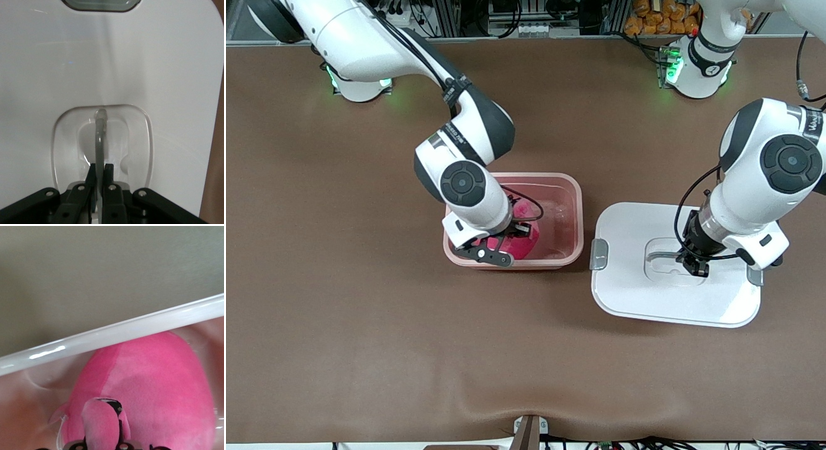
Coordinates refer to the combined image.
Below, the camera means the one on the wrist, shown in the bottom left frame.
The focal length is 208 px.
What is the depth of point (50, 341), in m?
0.286
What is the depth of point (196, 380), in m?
0.198
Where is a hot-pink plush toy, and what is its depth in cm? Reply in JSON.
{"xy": [162, 397], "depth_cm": 17.5}
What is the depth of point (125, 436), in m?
0.144
